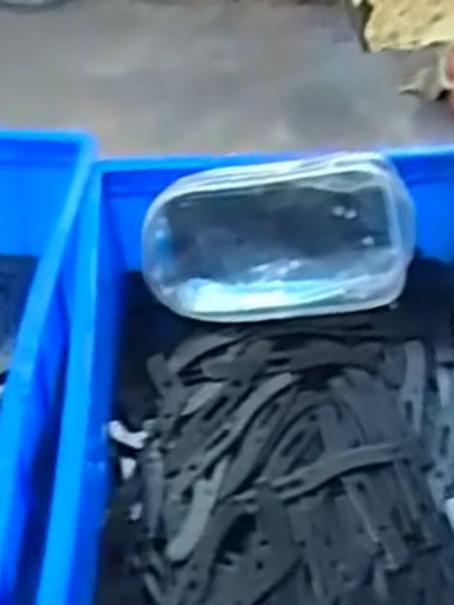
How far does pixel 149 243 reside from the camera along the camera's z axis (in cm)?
76.0

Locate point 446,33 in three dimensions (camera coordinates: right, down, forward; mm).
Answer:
(89, -109, 401)

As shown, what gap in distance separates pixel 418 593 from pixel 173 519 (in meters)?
0.159

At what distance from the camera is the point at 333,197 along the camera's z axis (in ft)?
2.403

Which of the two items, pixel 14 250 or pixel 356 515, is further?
pixel 14 250

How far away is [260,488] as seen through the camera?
0.677 metres

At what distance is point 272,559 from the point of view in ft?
2.118

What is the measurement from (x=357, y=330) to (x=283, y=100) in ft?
4.550

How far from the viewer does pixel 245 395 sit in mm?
723

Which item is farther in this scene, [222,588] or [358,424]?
[358,424]

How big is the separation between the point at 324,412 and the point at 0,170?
0.329 meters

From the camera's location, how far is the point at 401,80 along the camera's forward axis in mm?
2008

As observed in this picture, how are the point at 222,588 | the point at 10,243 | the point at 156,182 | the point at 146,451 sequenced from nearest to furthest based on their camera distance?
the point at 222,588 → the point at 146,451 → the point at 156,182 → the point at 10,243

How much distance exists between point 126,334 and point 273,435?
0.173 m

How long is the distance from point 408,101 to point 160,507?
4.983ft

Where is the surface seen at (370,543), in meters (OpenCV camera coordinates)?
(0.091, 0.152, 0.653)

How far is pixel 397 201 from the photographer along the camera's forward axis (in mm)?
744

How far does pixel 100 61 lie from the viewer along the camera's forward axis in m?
2.127

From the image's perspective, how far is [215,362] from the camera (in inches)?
29.36

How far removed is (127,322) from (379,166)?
0.250 meters

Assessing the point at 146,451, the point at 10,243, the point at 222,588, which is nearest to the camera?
the point at 222,588

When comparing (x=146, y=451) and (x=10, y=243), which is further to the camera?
(x=10, y=243)

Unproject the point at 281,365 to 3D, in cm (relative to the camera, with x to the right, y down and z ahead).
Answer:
(4.0, 4.5, 73.8)
